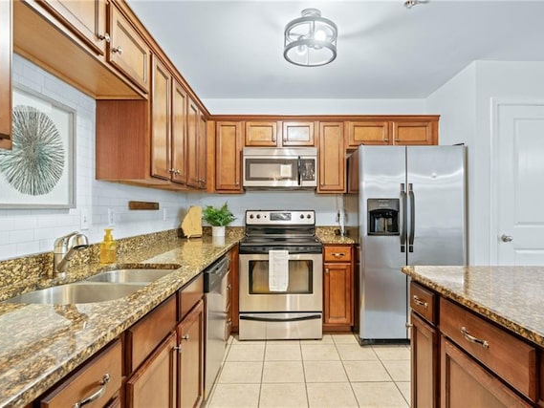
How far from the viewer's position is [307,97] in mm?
3583

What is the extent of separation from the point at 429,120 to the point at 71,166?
325 centimetres

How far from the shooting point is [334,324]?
10.1ft

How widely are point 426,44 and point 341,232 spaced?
6.62 ft

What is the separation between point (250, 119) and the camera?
11.4ft

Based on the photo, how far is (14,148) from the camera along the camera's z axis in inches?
53.1

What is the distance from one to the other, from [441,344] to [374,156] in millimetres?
1861

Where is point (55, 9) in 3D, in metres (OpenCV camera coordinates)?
(-0.72, -0.65, 1.10)

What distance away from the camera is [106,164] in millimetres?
1941

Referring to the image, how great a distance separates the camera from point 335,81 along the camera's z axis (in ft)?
10.0

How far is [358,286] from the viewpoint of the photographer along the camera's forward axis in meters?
3.03

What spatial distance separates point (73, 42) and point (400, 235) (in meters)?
2.62

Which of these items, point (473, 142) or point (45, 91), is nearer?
point (45, 91)

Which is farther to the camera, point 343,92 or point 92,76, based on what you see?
point 343,92

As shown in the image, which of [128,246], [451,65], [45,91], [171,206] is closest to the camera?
[45,91]

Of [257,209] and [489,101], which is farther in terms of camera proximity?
[257,209]

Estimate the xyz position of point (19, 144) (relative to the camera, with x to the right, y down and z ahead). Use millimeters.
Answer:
(-1052, -248, 1378)

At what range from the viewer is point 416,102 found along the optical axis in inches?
143

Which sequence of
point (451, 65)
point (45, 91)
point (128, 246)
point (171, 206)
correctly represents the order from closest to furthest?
point (45, 91), point (128, 246), point (451, 65), point (171, 206)

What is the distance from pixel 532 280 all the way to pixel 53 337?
5.57ft

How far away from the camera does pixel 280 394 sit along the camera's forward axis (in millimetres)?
2115

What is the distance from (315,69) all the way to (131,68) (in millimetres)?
1646

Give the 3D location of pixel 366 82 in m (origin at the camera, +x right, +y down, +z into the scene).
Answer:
(0.93, -1.18, 3.09)
